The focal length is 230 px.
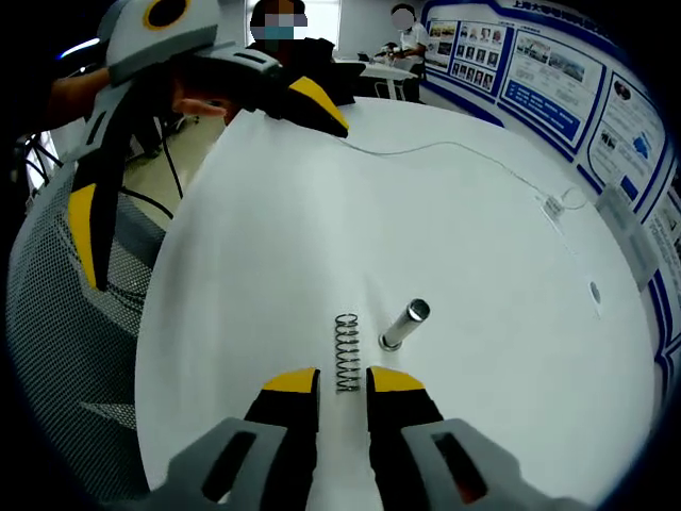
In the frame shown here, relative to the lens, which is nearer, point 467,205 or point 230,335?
point 230,335

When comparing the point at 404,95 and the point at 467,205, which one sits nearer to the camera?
the point at 467,205

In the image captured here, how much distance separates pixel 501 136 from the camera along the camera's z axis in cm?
50.8

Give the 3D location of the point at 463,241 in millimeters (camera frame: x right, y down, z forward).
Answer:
(123, -23, 209)

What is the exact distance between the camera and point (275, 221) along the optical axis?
207 mm

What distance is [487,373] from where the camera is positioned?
133 mm

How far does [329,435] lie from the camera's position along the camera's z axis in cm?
10.9

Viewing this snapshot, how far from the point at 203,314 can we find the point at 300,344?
8.2 cm

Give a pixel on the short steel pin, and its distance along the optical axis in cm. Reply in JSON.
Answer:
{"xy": [403, 327], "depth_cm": 11.0}

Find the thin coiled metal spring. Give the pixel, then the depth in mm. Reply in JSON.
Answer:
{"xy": [348, 352], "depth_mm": 142}

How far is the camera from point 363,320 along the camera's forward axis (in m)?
0.16

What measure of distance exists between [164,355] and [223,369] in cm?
5.8

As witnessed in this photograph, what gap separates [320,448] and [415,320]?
0.325 feet

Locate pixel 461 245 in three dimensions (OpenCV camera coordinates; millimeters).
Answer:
(118, -18, 205)

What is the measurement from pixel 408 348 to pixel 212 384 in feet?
0.46

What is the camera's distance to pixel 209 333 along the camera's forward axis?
0.459ft

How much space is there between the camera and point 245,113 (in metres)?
0.42

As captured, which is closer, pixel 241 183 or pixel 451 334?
pixel 451 334

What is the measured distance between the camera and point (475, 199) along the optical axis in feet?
0.84
